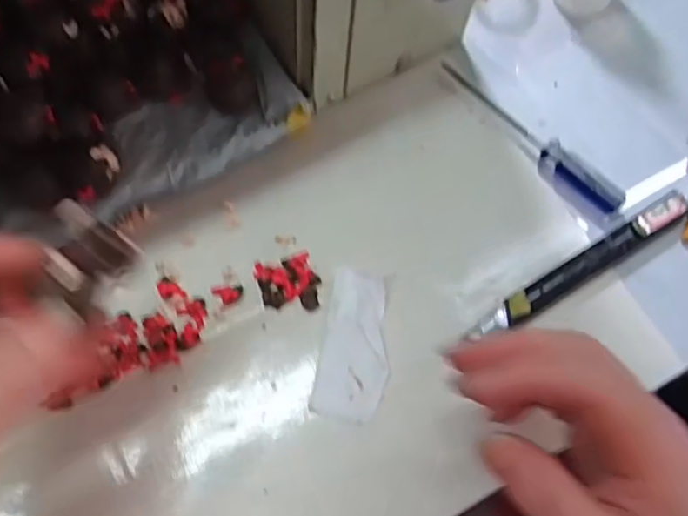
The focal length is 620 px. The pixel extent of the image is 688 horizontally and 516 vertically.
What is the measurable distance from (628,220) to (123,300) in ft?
0.86

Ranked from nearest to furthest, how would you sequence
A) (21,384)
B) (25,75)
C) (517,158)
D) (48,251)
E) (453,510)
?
(21,384)
(48,251)
(453,510)
(25,75)
(517,158)

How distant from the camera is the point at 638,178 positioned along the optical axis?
0.35 m

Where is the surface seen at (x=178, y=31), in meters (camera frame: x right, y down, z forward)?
(-0.086, -0.114, 0.341)

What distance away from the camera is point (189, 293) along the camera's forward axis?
310mm

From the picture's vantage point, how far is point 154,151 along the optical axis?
1.082 ft

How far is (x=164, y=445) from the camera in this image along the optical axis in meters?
0.28

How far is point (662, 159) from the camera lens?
1.161 ft

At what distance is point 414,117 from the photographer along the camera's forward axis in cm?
36.7

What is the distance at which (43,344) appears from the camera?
0.19 m

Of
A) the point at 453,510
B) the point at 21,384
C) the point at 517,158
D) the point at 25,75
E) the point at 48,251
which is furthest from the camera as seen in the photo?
the point at 517,158

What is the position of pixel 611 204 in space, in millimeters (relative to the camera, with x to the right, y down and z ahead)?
(142, -26, 343)

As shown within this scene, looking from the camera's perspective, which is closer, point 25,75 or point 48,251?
point 48,251

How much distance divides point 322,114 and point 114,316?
0.16 metres

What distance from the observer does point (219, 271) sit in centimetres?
31.7

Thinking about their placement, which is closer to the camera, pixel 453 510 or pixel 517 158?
pixel 453 510

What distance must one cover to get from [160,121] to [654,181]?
0.864ft

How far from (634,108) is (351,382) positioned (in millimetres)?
234

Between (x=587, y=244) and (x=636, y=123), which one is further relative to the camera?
(x=636, y=123)

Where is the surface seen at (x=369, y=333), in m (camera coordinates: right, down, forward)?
(0.012, 0.038, 0.304)

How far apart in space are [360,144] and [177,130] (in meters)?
0.10

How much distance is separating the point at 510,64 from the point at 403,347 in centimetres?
18.7

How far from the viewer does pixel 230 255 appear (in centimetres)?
32.1
